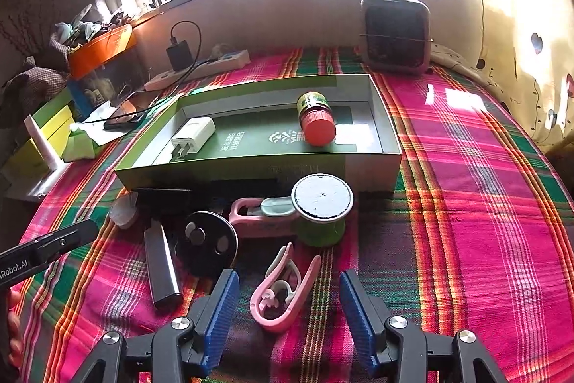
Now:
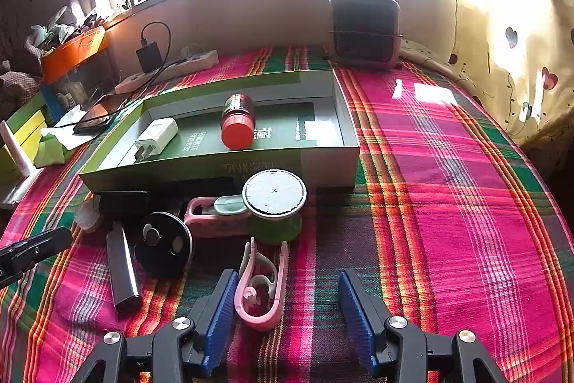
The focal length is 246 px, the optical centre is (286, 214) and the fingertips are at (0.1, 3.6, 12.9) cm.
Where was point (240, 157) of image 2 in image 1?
[286, 160]
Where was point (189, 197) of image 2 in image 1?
[232, 197]
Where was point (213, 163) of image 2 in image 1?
[257, 165]
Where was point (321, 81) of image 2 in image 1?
[358, 85]
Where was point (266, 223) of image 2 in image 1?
[311, 226]
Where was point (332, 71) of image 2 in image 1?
[368, 75]
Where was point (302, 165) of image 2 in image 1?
[346, 170]
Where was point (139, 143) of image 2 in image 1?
[176, 141]
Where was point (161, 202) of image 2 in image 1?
[202, 201]
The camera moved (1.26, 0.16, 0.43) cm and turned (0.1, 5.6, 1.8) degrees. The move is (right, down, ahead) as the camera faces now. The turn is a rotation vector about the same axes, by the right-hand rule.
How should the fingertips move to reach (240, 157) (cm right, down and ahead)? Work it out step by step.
In image 1: (286, 160)
Lens distortion: too large to triangulate
Depth by eye ~ 15.2 cm
Right of the camera = (x - centre x) * depth / focal length = (240 - 286) * 15.2 / 246 = -2.8 cm
Down from the camera = (y - centre y) * depth / focal length = (157 - 214) * 15.2 / 246 = -3.5 cm
From the fingertips = (right, down, depth) - fingertips = (-2.8, -3.5, 15.2) - (0.1, 3.6, 12.9) = (-2.9, -7.1, 2.3) cm
Between the fingers? no
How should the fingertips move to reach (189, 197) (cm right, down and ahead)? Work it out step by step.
In image 1: (232, 197)
Lens distortion: too large to triangulate
Depth by eye ~ 16.1 cm
Right of the camera ~ -6.7 cm
Down from the camera ~ -1.1 cm
From the fingertips = (right, down, depth) - fingertips = (-6.7, -1.1, 16.1) - (0.1, 3.6, 12.9) = (-6.8, -4.7, 3.2) cm
Between the fingers? no
